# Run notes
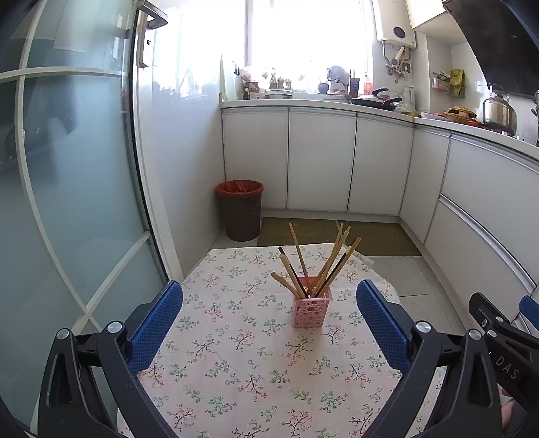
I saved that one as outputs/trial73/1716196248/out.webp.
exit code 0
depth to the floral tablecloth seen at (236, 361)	36 centimetres.
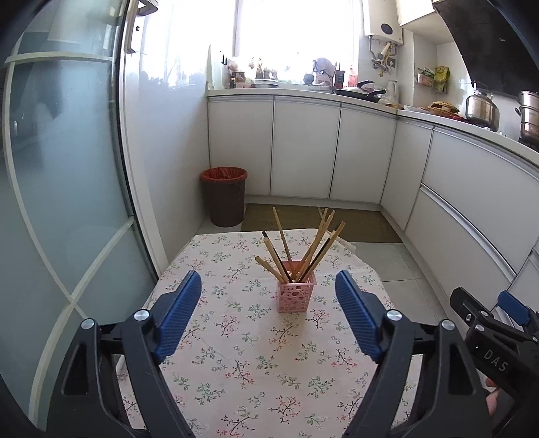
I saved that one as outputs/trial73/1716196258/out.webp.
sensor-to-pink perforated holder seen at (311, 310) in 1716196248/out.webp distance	41 centimetres.
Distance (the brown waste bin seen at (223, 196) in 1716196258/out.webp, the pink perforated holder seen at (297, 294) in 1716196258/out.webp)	80 centimetres.
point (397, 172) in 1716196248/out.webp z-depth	119 centimetres.
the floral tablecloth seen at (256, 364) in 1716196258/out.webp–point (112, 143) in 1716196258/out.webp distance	53 centimetres.
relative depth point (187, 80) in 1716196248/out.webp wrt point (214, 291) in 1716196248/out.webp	18 centimetres.
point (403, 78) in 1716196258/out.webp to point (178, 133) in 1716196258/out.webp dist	177 centimetres.
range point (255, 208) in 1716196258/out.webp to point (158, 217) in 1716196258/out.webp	75 centimetres.
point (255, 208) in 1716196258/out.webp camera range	139 centimetres.
